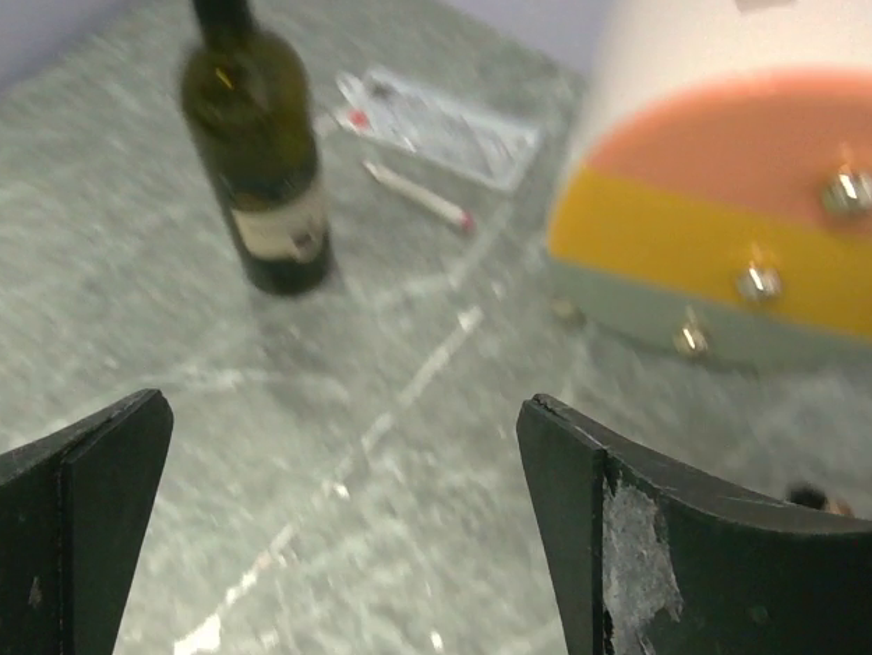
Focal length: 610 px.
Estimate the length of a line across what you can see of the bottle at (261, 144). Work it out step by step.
Actual size ≈ 6.8 cm
Endpoints: (198, 154), (314, 136)
Size in pixels = √((314 - 198)² + (154 - 136)²) = 117 px
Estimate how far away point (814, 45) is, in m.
0.250
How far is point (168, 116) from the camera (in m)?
0.578
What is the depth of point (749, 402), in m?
0.442
